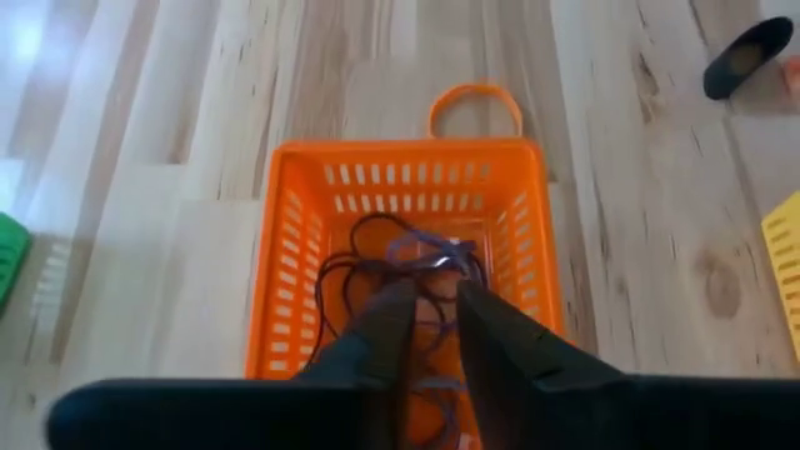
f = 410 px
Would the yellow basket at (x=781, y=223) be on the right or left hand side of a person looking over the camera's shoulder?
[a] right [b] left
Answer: a
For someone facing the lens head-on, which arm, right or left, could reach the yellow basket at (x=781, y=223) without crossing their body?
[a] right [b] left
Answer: b
